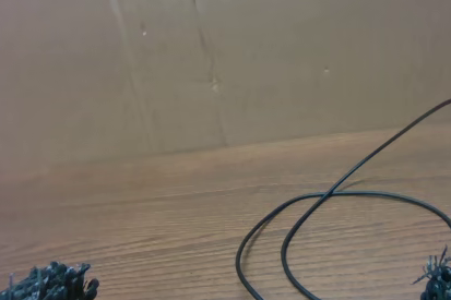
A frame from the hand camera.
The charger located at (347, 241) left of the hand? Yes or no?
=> no
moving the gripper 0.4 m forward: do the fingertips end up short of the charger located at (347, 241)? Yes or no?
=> no
